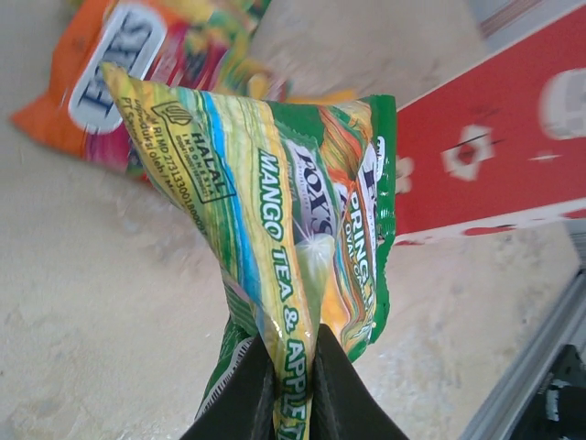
Nearer to camera: the spot at column 200, row 76, or the spot at column 240, row 132? -> The spot at column 240, row 132.
is the spot at column 495, row 170 behind the spot at column 531, row 246 depth-wise -> No.
Say the depth of the spot at column 498, row 402. -> 416 mm.
Is the gap between the camera and the spot at column 42, row 226 smaller than 500 mm? -> Yes.
From this vantage point, how far off is the spot at column 62, row 164? -> 239 mm.
need distance the spot at column 42, row 226 to the spot at column 200, row 76 -> 149 mm.
